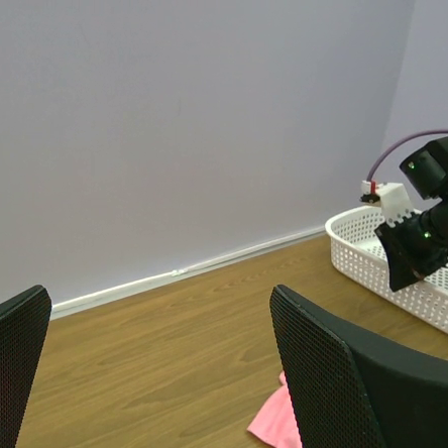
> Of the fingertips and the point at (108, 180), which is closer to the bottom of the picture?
the fingertips
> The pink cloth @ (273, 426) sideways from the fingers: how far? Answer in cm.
right: 13.2 cm
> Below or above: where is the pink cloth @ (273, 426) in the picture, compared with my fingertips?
below
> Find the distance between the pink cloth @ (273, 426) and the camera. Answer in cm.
50.0 cm
